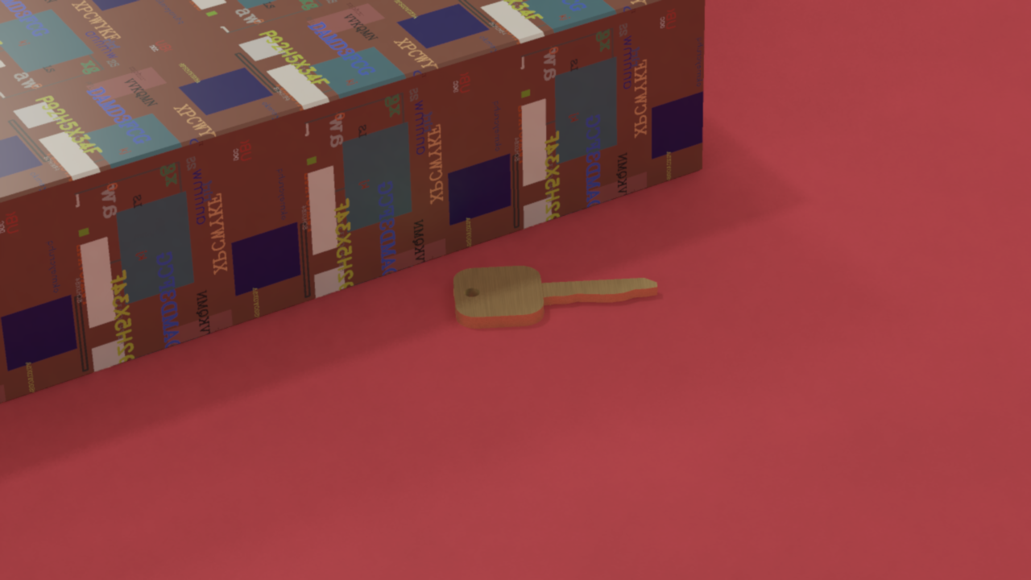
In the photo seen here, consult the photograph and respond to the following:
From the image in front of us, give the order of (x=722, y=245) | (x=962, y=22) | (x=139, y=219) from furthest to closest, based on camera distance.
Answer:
(x=962, y=22) > (x=722, y=245) > (x=139, y=219)

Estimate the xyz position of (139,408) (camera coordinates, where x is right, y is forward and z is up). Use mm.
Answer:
(-92, 792, -29)

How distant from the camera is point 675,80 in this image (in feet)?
2.809

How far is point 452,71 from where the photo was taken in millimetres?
816

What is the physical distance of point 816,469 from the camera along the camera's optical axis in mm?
767

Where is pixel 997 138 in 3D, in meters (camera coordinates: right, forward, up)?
(0.132, 0.889, 0.042)

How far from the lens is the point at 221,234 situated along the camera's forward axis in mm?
803

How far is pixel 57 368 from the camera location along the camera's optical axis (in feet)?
2.617

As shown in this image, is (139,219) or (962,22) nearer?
(139,219)

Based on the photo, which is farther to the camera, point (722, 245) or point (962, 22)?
point (962, 22)

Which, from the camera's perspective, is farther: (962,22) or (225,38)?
(962,22)

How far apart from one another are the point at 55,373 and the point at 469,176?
11.9cm

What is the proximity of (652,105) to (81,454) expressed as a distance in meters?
0.183

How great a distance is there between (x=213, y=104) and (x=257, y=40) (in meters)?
0.032

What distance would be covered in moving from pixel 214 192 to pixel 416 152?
0.186 ft

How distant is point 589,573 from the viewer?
737 millimetres

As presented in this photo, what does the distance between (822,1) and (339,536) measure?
0.282m

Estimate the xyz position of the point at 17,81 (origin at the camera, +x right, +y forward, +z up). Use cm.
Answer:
(-12.4, 81.0, 5.2)

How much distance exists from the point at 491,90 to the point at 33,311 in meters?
0.130

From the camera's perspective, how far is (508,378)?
2.624ft

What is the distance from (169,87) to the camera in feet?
2.645

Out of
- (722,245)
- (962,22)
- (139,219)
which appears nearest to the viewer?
(139,219)

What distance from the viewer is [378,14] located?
0.835 meters
